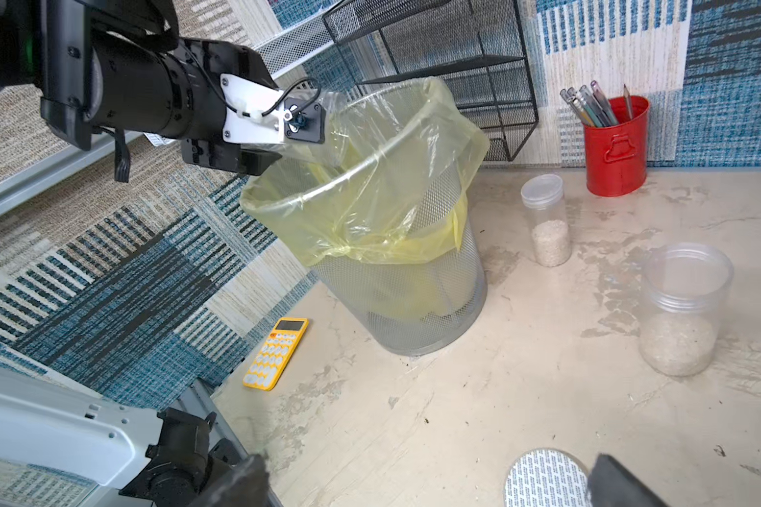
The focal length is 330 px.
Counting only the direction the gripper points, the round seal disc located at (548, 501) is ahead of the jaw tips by 0.140 m.
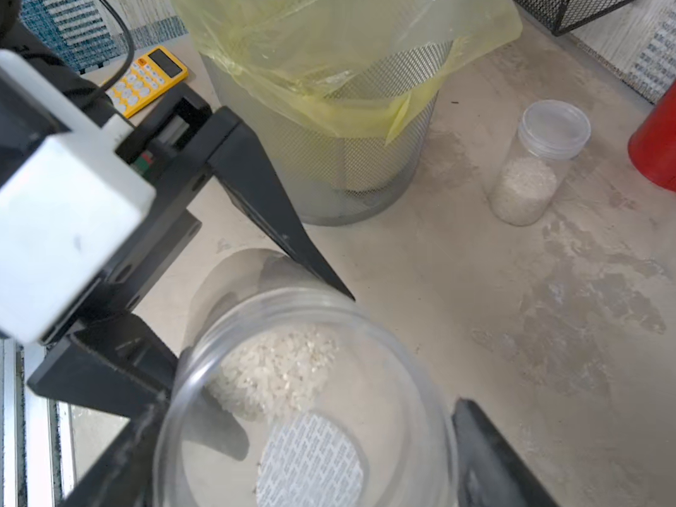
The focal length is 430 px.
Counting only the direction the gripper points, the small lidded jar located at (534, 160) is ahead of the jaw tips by 0.296 m.
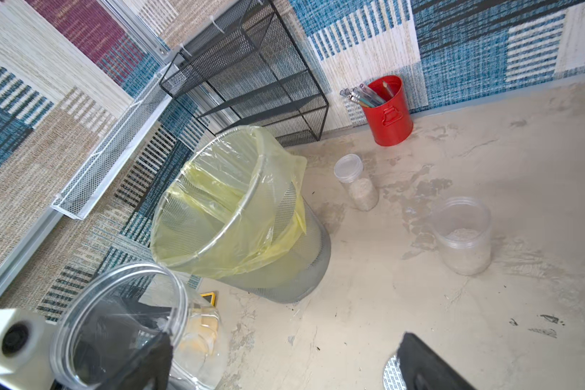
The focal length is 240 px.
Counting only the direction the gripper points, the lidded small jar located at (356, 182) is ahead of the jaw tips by 0.390 m.
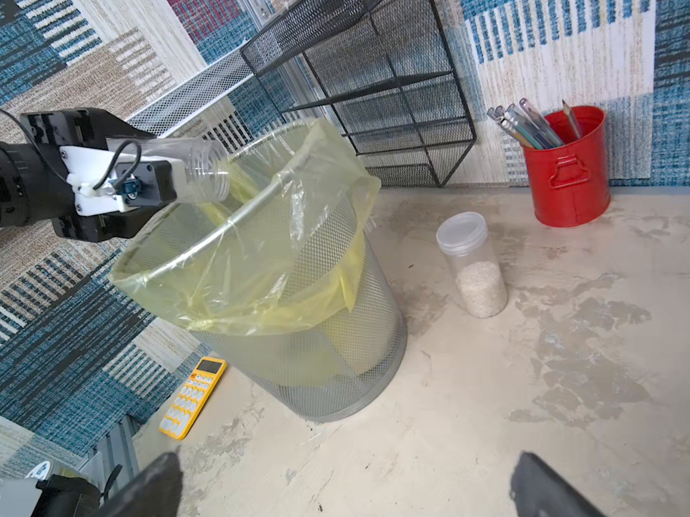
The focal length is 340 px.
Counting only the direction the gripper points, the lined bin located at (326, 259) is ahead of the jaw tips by 0.231 m.
